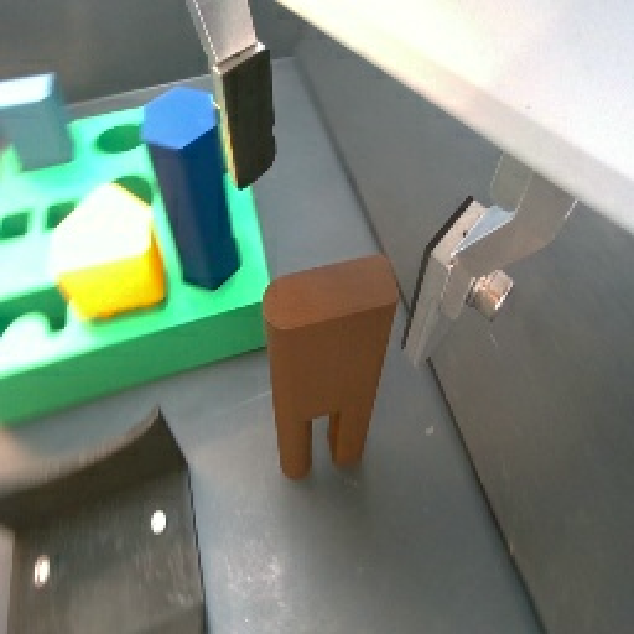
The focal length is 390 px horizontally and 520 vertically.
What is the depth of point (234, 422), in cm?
31.2
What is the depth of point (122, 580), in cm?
25.3
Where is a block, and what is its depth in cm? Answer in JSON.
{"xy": [182, 132], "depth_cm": 23.3}
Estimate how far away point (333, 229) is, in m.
0.408
